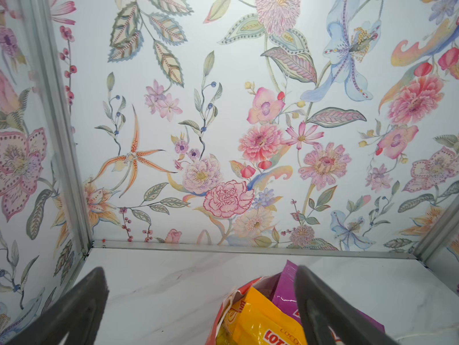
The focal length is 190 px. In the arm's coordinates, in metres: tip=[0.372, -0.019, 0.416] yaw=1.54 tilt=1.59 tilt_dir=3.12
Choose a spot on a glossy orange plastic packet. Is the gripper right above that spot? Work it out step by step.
Glossy orange plastic packet: pixel (265, 326)
Spot straight below the gripper: below the image
Error right in the image ≈ 0.088 m
Error up in the image ≈ 0.058 m
Image right, in the arm's axes = (cos(yaw), sin(yaw)) = (cos(1.54), sin(1.54)) = (0.031, 1.000)
Image up, in the arm's axes = (-sin(yaw), cos(yaw)) = (-1.000, 0.031)
Move = error right × image right + error up × image up = 0.088 × (0.031, 1.000) + 0.058 × (-1.000, 0.031) = (-0.055, 0.090) m
Target = tip + move = (0.372, -0.019) + (-0.055, 0.090) = (0.317, 0.071) m
Length of the move = √((-0.055)² + 0.090²) = 0.105 m
Lined up (within 0.02 m)? 0.105 ≥ 0.02, so no
